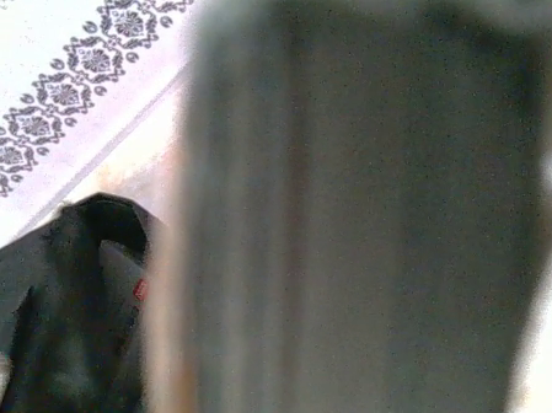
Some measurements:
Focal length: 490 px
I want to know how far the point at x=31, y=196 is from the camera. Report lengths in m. 0.685 m
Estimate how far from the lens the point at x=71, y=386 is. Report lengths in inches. 13.4 in
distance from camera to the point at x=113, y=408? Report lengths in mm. 334 mm
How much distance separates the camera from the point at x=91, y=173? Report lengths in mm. 627 mm
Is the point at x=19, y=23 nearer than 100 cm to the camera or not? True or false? true
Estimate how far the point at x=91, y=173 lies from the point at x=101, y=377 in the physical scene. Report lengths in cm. 34.5 cm
